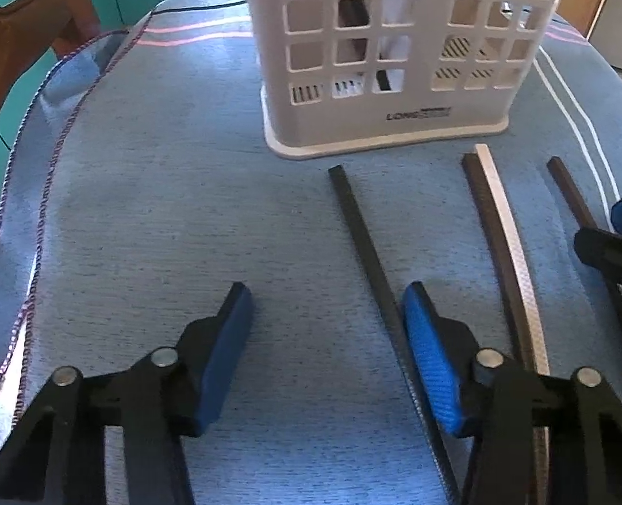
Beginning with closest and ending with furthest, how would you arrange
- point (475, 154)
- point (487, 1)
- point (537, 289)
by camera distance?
point (487, 1), point (537, 289), point (475, 154)

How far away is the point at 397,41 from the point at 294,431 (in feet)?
0.471

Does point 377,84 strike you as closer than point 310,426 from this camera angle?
No

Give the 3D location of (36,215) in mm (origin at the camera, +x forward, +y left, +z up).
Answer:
(129, 129, 12)

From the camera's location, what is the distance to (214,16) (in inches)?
7.83

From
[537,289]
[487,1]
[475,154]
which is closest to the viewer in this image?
[487,1]

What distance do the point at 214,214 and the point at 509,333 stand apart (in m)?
0.126

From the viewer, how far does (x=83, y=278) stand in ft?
0.400

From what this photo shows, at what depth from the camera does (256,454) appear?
0.336 ft

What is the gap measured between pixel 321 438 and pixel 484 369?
0.194 ft

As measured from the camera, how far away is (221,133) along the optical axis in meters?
0.162

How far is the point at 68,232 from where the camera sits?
0.128 metres

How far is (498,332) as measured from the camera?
0.117m

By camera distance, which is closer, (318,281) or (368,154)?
(318,281)

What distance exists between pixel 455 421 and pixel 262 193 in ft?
0.376

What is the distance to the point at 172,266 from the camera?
0.428 feet

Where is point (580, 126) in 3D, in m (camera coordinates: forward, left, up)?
(0.156, -0.161, 0.069)

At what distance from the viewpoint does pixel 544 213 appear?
137 mm

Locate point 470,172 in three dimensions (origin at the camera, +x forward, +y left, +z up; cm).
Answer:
(14.6, -7.3, 3.5)

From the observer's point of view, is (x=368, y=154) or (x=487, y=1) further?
(x=368, y=154)

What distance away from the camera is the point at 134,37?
0.187 metres

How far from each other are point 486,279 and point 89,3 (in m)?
0.293

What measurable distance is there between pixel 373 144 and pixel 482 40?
70 mm
